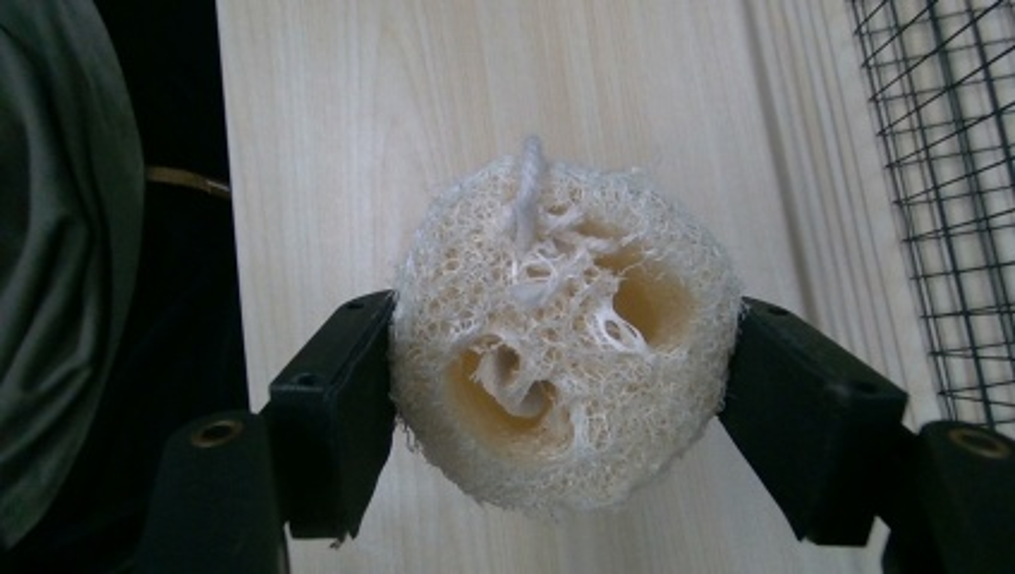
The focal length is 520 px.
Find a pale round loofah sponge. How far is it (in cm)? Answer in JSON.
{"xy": [568, 309], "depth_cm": 8.2}
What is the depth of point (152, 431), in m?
0.285
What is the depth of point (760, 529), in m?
0.178
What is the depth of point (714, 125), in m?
0.194
